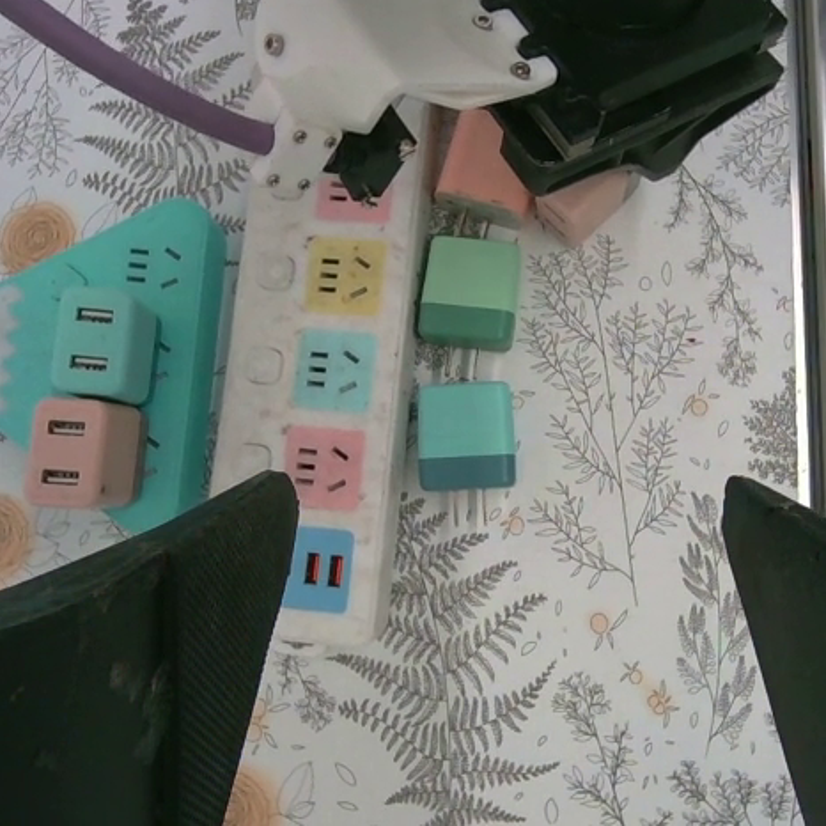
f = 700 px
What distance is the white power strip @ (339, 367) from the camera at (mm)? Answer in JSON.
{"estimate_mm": 299}
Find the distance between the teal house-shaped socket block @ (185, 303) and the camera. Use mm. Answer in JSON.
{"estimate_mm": 305}
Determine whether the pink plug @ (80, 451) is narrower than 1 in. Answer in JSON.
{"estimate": false}
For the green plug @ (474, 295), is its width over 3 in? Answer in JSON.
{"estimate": false}
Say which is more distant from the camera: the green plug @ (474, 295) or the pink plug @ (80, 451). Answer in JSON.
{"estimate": "green plug"}
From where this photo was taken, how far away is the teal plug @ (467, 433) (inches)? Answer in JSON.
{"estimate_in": 11.6}
